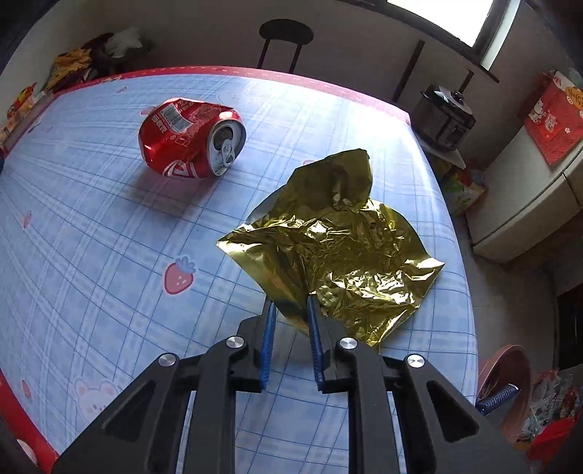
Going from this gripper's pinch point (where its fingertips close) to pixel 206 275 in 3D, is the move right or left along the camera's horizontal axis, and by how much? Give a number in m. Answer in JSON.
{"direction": "left", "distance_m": 0.063}

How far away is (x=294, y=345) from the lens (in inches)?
5.55

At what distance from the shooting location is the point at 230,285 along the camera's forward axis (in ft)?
0.509

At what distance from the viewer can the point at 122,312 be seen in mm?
132

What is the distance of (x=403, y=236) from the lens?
14.8 centimetres

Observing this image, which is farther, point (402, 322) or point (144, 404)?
point (402, 322)

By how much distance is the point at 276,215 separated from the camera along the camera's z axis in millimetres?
125

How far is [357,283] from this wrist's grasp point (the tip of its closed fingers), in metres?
0.042

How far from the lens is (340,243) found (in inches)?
5.14

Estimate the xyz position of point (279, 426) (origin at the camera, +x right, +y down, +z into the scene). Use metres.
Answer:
(-0.007, 0.125, 0.114)

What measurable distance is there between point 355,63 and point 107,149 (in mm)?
1147

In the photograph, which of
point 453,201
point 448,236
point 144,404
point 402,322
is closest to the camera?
point 144,404

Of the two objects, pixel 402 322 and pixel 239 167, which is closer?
pixel 402 322

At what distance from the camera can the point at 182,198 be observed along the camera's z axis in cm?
18.2

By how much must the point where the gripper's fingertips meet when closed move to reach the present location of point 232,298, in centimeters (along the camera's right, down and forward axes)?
(-4.2, 0.3, 2.2)

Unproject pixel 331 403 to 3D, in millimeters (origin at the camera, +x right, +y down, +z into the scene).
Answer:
(28, 111, 124)

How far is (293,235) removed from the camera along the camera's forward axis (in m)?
0.119

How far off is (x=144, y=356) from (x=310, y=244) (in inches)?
5.61

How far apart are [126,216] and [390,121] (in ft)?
1.201

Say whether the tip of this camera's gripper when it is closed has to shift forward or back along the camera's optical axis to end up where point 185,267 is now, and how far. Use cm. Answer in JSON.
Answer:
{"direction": "forward", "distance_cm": 2.7}

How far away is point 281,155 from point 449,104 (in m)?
0.892

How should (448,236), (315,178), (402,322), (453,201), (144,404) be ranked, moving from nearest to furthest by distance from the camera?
(144,404) → (315,178) → (402,322) → (448,236) → (453,201)

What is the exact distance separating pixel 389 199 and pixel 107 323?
0.918 ft

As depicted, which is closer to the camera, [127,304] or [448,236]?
[127,304]

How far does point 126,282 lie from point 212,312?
0.262 ft

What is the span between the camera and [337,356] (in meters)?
0.076

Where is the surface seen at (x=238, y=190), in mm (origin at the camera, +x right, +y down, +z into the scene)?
(-46, -47, 193)
